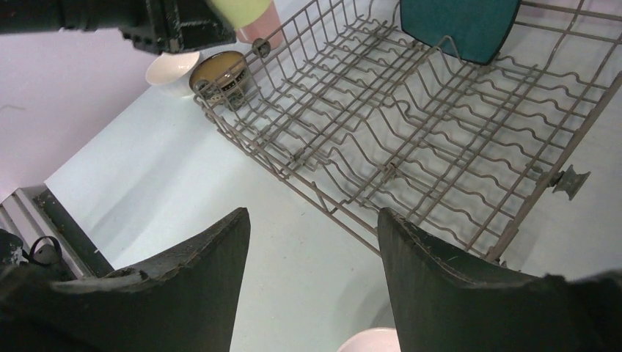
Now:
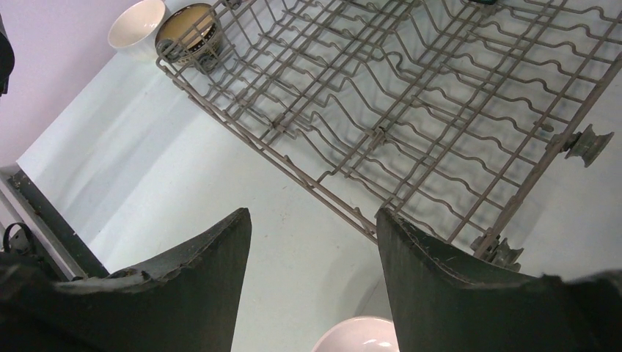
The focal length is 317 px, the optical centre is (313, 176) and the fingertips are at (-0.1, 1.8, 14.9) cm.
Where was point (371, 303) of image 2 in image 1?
[383, 320]
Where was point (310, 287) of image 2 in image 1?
[326, 305]
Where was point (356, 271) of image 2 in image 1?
[370, 291]
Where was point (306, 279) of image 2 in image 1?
[323, 297]
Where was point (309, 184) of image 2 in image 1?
[329, 209]
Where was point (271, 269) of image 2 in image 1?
[289, 288]
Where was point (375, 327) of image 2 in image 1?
[389, 341]
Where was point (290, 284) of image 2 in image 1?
[306, 302]
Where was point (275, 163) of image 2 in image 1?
[297, 191]
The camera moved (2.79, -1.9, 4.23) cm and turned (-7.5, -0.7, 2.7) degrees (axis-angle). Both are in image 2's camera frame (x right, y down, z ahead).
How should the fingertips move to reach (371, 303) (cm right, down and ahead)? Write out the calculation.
In image 1: (383, 320)
Lens distortion: small
With the camera's turn undone = (383, 320) rotated by (7.5, 0.7, -2.7) degrees = (389, 270)
Parallax in y = 270 - 303 = -33 px
Pixels from centre = 270 - 176 = 94 px
Depth = (focal length * move down - pixels from centre * move ahead) / parallax = (317 * (-1.9) - 94 * 4.23) / (-33) = (-602.3 - 397.62) / (-33) = -999.92 / (-33) = 30.3 cm
Right of the camera ≈ 5.5 cm
Down from the camera ≈ 12.3 cm
From the fingertips = (right, down, depth) - fingertips = (5.5, 12.3, 30.3) - (-0.1, 1.8, 14.9) = (5.6, 10.5, 15.4) cm
Would closing now pinch that exact spot? no
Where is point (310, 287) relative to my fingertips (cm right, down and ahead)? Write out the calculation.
In image 1: (326, 305)
Lens distortion: small
With the camera's turn undone = (326, 305) rotated by (7.5, 0.7, -2.7) degrees = (334, 258)
Parallax in y = 258 - 287 = -29 px
Pixels from centre = 258 - 176 = 82 px
Depth = (focal length * move down - pixels from centre * move ahead) / parallax = (317 * (-1.9) - 82 * 4.23) / (-29) = (-602.3 - 346.86) / (-29) = -949.16 / (-29) = 32.7 cm
Right of the camera = (x - centre x) * depth / focal length = (310 - 313) * 32.7 / 317 = -0.3 cm
Down from the camera = (y - centre y) * depth / focal length = (287 - 176) * 32.7 / 317 = 11.5 cm
From the fingertips = (right, down, depth) - fingertips = (-0.3, 11.5, 32.7) - (-0.1, 1.8, 14.9) = (-0.2, 9.7, 17.8) cm
Would closing now pinch that exact spot? no
